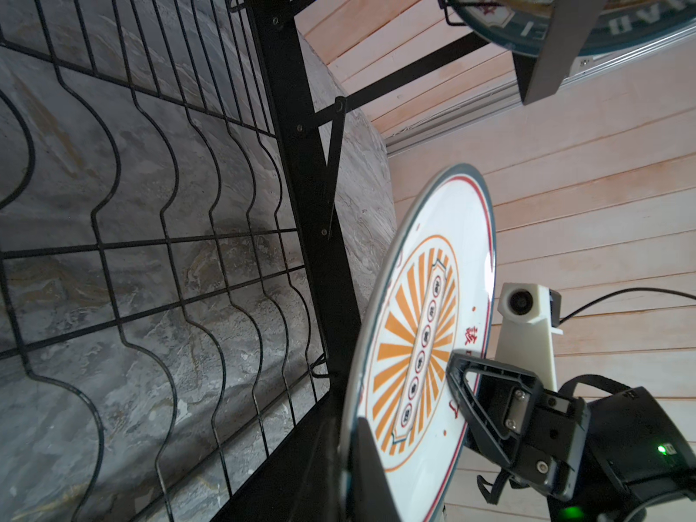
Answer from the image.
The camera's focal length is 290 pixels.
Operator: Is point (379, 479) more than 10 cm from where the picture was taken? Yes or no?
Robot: no
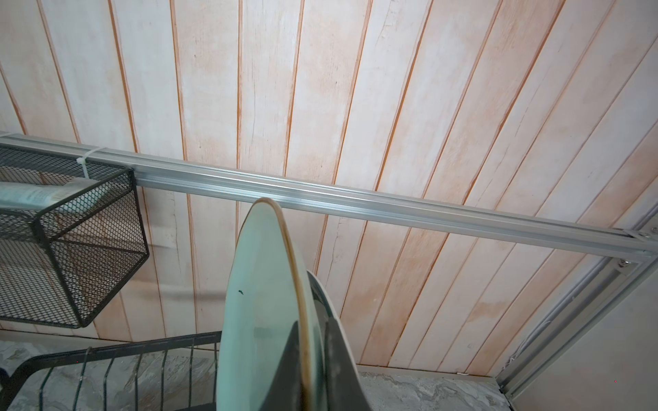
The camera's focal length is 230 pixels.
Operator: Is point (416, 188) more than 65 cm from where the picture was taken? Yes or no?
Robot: no
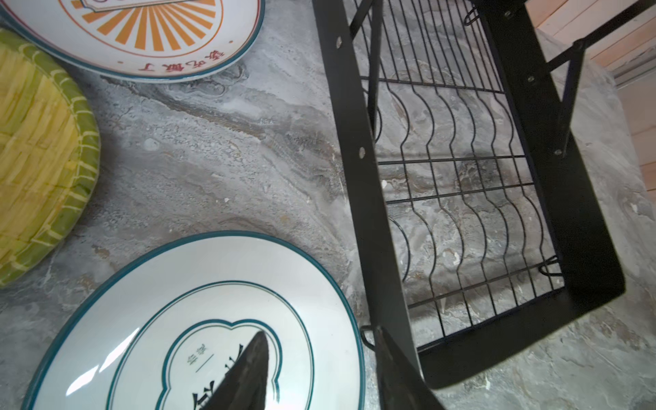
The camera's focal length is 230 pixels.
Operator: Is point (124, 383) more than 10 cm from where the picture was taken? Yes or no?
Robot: yes
